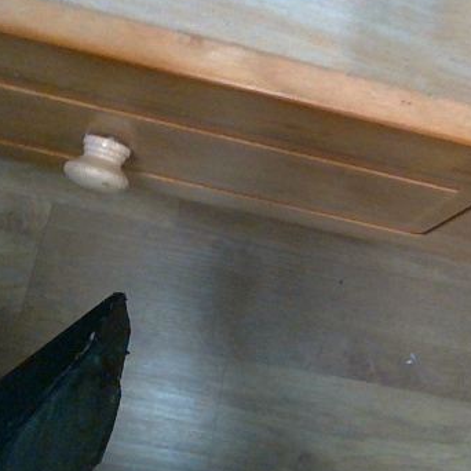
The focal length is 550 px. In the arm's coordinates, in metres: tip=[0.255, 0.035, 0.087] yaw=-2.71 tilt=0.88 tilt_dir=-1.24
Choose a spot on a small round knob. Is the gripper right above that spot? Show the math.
Small round knob: pixel (97, 171)
Spot straight below the gripper: (245, 365)
Offset right in the picture: about -0.073 m
Offset up in the picture: about 0.061 m
Picture right, in the arm's axes = (cos(yaw), sin(yaw)) = (cos(-2.71), sin(-2.71)) = (-0.908, -0.418)
Picture up, in the arm's axes = (-sin(yaw), cos(yaw)) = (0.418, -0.908)
Move = offset right * picture right + offset up * picture up = -0.073 * (-0.908, -0.418) + 0.061 * (0.418, -0.908) = (0.092, -0.025) m
New position = tip + move = (0.255, 0.035) + (0.092, -0.025) = (0.347, 0.010) m
Distance to move = sqrt(0.092^2 + (-0.025)^2) = 0.095 m
Lined up (within 0.02 m)? 0.095 >= 0.02, so no
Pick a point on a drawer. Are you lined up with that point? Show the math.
Drawer: pixel (322, 39)
Spot straight below the gripper: (245, 365)
Offset right in the picture: about 0.020 m
Offset up in the picture: about 0.157 m
Picture right, in the arm's axes = (cos(yaw), sin(yaw)) = (cos(-2.71), sin(-2.71)) = (-0.908, -0.418)
Picture up, in the arm's axes = (-sin(yaw), cos(yaw)) = (0.418, -0.908)
Move = offset right * picture right + offset up * picture up = 0.020 * (-0.908, -0.418) + 0.157 * (0.418, -0.908) = (0.047, -0.151) m
New position = tip + move = (0.255, 0.035) + (0.047, -0.151) = (0.302, -0.116) m
Distance to move = sqrt(0.047^2 + (-0.151)^2) = 0.158 m
Lined up (within 0.02 m)? 0.158 >= 0.02, so no
